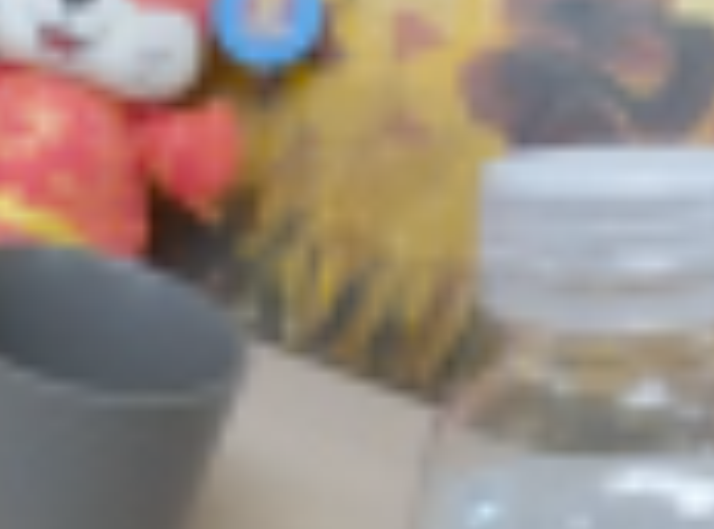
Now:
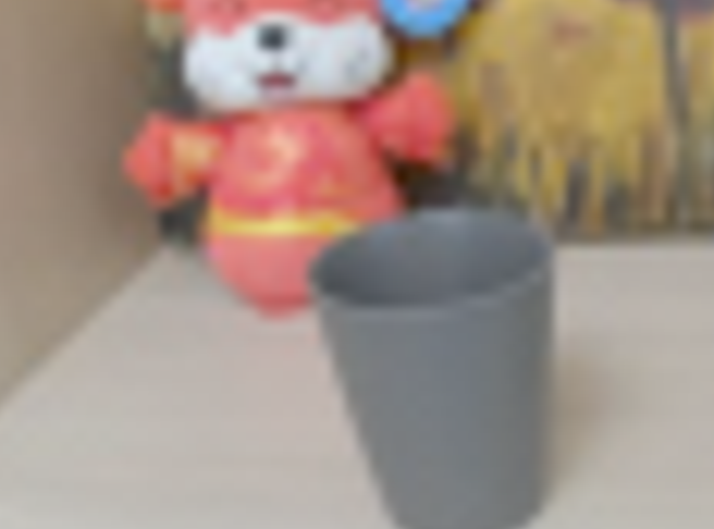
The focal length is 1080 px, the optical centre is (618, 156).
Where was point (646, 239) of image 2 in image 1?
[400, 394]
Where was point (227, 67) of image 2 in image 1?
[17, 5]
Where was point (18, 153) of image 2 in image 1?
out of view
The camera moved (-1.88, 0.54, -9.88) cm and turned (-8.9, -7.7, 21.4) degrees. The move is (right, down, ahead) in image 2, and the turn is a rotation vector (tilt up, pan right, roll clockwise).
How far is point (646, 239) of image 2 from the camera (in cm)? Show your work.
Match in image 1: (400, 394)
Lens distortion: too large to triangulate
Depth by eye ≈ 64.8 cm
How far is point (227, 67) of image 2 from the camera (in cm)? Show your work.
Match in image 1: (17, 5)
Lens distortion: too large to triangulate
Depth by eye ≈ 52.6 cm
